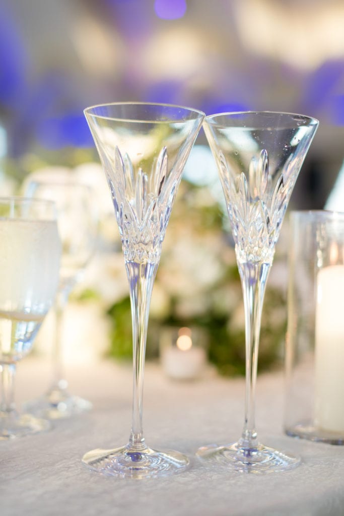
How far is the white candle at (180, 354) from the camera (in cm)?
120.9
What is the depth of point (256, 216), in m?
0.862
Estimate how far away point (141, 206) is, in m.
0.841
